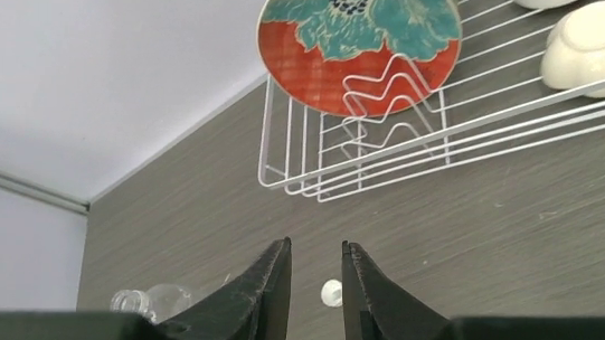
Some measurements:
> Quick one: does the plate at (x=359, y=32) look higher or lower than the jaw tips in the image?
higher
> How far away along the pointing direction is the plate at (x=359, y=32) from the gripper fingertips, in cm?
roughly 35.8 centimetres
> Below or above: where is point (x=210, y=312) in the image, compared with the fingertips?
below
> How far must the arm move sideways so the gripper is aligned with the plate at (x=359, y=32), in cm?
4.2 centimetres to the right
